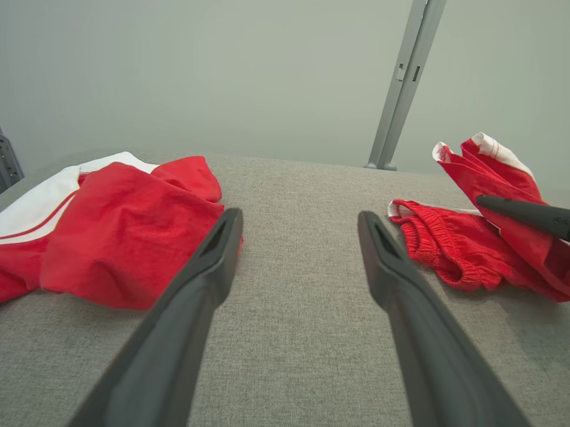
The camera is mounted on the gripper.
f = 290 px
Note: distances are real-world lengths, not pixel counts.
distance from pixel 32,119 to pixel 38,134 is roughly 3.6 centimetres
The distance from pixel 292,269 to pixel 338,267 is 4.3 centimetres.
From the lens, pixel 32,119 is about 56.8 centimetres away.
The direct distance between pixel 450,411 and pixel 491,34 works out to 78.2 centimetres.
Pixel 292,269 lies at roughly 25.4 centimetres from the camera.
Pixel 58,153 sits 63.2 centimetres from the camera.
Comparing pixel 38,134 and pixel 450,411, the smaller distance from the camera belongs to pixel 450,411.
